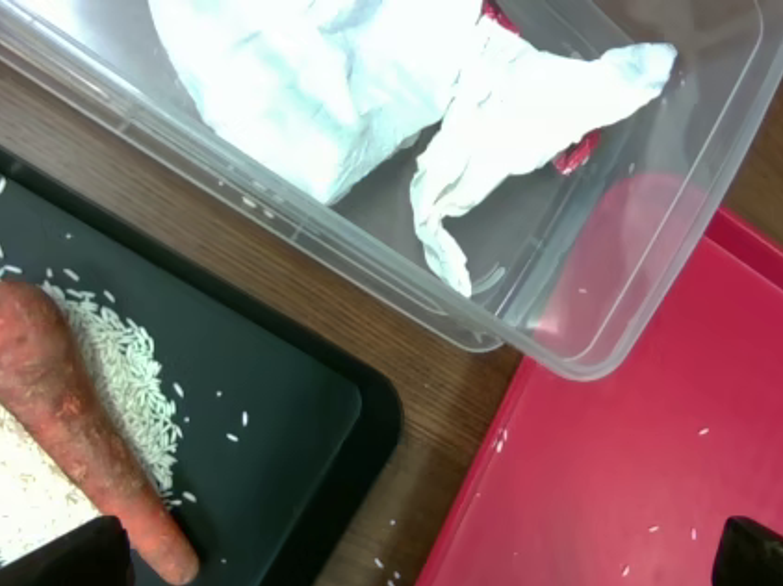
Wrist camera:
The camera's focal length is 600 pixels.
Please report the left/right offset of the black tray @ x=281, y=483 from the gripper. (Unit: inches)
left 2.8
Guess how far the red tray @ x=757, y=418 is from the lens. (Unit: inches)
14.7
Is the red tray @ x=757, y=418 to the gripper's left or to its right?
right
Compute the depth of the black tray @ x=281, y=483 in camera coordinates. (Unit: inches)
11.3
